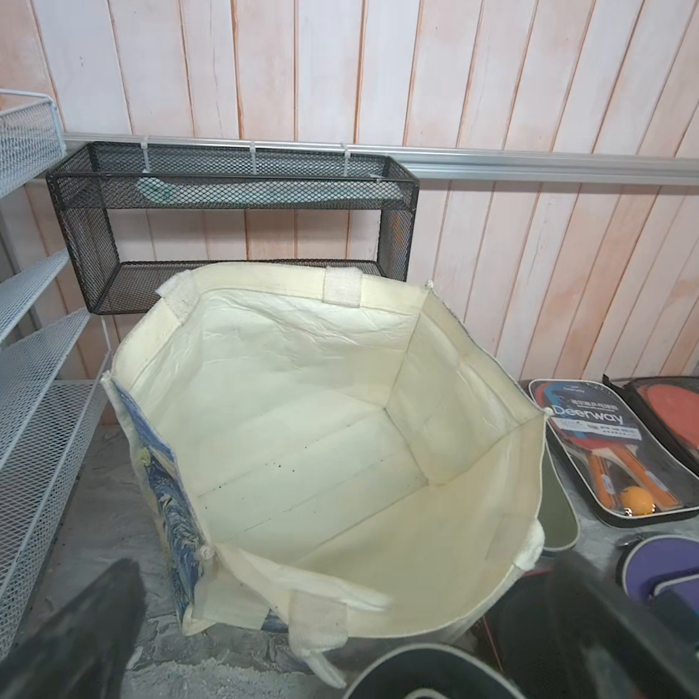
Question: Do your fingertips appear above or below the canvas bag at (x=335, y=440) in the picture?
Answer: below

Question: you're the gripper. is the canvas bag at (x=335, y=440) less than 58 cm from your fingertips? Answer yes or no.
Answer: yes

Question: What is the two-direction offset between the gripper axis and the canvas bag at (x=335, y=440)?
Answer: left: 1.5 cm, then down: 24.5 cm

